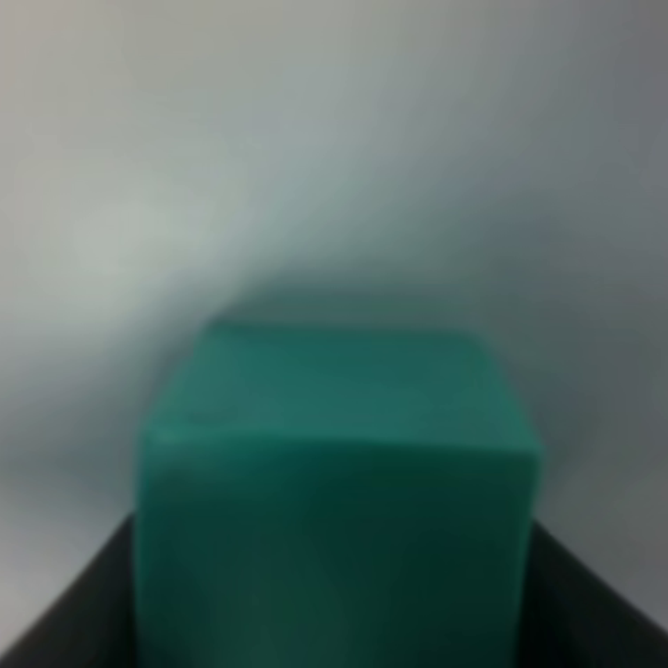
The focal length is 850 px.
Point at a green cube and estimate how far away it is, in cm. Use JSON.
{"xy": [338, 487], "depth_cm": 9.0}
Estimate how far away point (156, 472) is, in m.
0.090
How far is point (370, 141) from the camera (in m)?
0.110
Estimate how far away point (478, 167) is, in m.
0.111
